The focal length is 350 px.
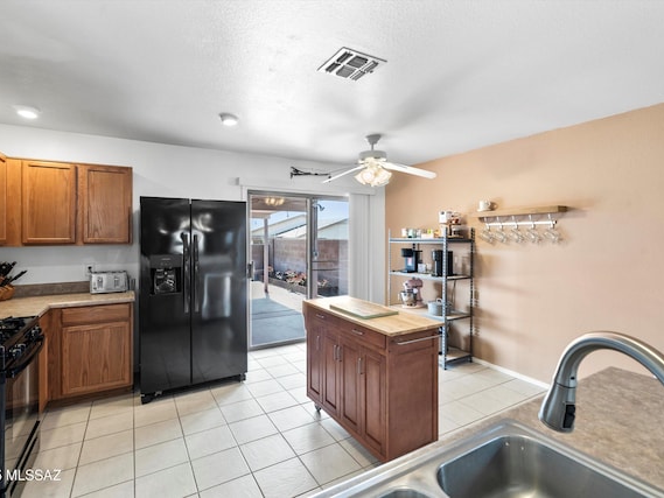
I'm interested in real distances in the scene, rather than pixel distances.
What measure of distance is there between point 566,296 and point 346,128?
8.61 feet

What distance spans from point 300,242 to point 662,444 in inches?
167

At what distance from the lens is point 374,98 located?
8.73 feet

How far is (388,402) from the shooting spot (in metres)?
2.09

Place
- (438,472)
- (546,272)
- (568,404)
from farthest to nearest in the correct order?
(546,272)
(438,472)
(568,404)

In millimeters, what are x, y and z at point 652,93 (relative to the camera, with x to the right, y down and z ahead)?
(2336, -1130, 2524)

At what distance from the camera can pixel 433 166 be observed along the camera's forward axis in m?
4.59

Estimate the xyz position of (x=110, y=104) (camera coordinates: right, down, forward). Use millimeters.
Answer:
(-1774, -1158, 2780)

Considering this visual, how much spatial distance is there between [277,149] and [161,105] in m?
1.55

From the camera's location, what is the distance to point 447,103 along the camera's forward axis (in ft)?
9.00

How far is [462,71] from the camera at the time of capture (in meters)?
2.24

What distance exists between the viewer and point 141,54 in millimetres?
2062

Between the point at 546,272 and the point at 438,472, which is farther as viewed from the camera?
the point at 546,272

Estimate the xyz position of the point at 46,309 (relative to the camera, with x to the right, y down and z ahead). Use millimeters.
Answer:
(-2310, 490, 2808)

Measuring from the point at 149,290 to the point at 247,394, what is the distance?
1338mm

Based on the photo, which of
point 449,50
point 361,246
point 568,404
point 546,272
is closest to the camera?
point 568,404

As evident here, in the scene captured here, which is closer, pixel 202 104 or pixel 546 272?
pixel 202 104

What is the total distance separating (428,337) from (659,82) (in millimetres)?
2333

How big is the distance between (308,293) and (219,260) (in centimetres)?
172

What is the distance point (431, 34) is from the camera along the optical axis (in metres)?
1.85

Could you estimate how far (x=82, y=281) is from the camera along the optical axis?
3.58m

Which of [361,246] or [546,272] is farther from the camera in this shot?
[361,246]

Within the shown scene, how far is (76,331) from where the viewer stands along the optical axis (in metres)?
3.01
